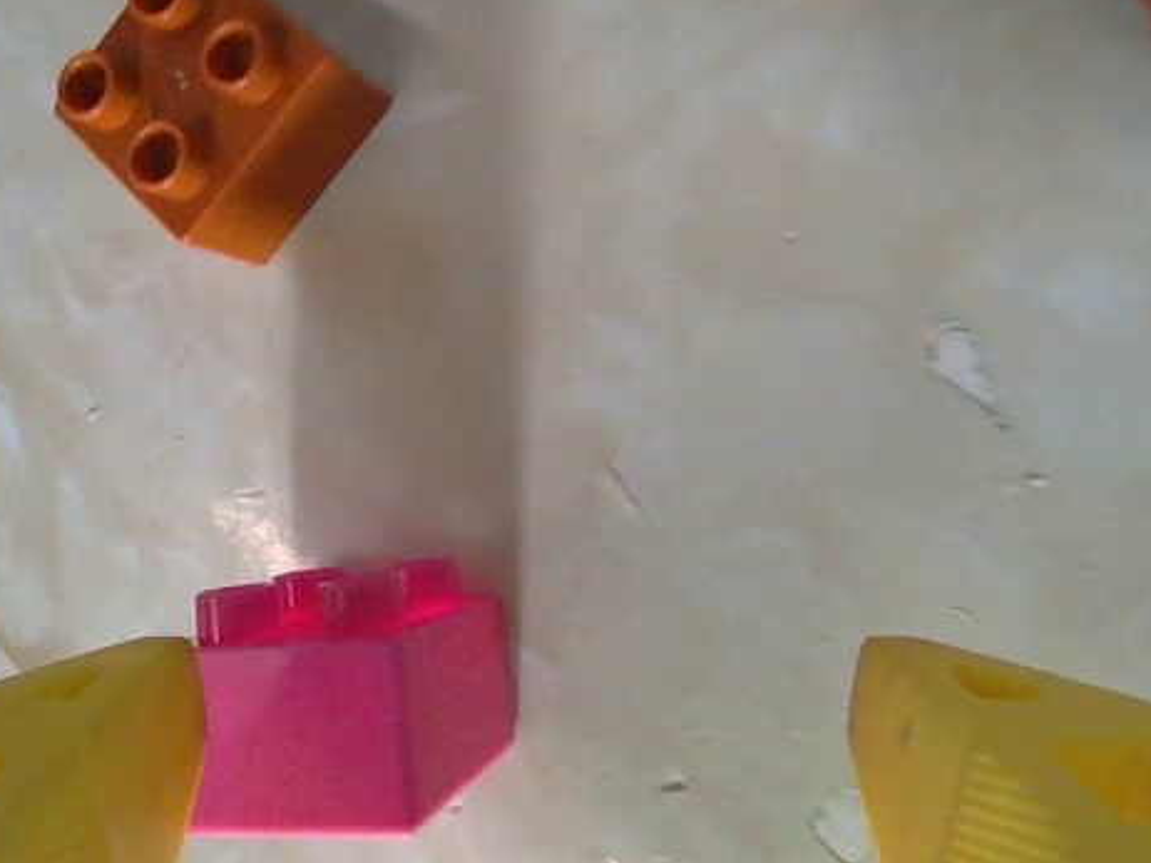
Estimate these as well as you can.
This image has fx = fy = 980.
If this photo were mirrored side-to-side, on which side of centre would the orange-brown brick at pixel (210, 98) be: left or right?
Right
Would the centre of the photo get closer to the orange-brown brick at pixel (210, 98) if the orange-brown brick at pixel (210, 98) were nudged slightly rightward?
Yes
